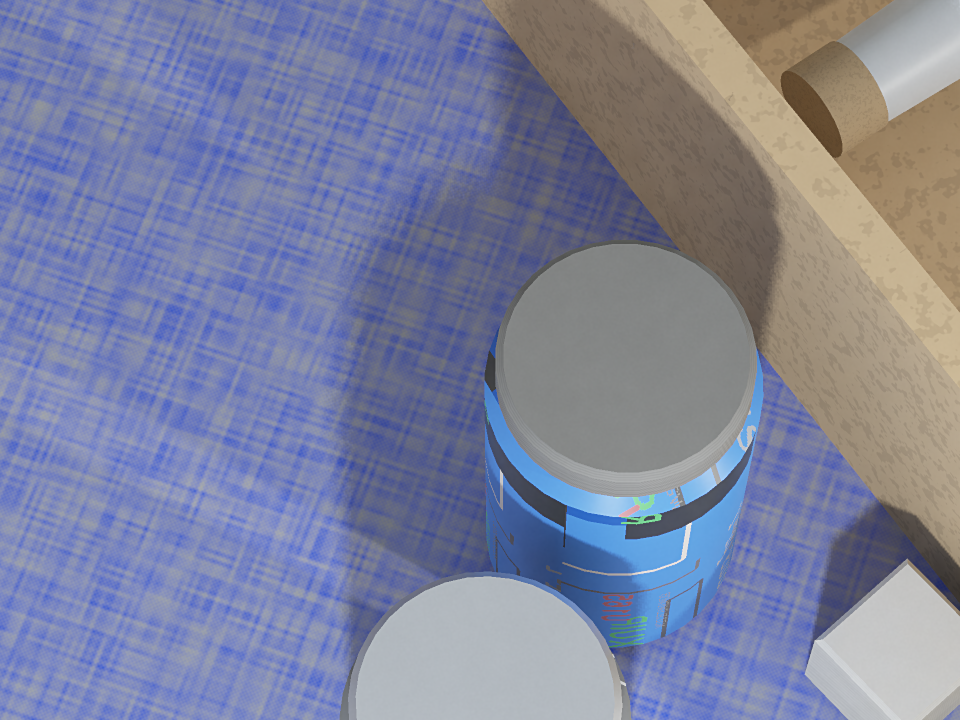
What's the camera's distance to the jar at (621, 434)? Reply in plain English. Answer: About 0.834 m from the camera.
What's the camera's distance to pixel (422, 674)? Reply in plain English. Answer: About 0.838 m from the camera.
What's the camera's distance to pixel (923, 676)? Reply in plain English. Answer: About 0.918 m from the camera.
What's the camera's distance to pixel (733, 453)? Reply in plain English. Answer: About 0.851 m from the camera.
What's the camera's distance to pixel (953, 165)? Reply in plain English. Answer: About 1.013 m from the camera.
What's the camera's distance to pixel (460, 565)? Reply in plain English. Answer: About 0.969 m from the camera.
